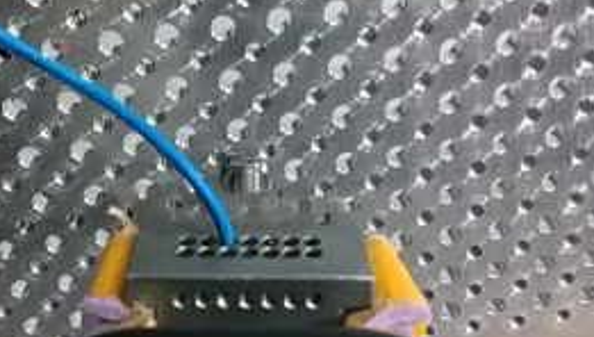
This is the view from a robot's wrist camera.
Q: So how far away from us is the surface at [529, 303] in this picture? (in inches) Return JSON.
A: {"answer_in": 11.9}
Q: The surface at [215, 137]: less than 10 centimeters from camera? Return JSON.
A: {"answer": false}
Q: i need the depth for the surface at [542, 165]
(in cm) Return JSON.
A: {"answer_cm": 27.1}
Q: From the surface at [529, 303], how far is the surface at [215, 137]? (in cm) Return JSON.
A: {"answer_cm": 15.4}
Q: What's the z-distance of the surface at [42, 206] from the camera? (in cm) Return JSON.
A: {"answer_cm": 26.0}
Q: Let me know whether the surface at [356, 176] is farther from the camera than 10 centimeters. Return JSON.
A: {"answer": true}
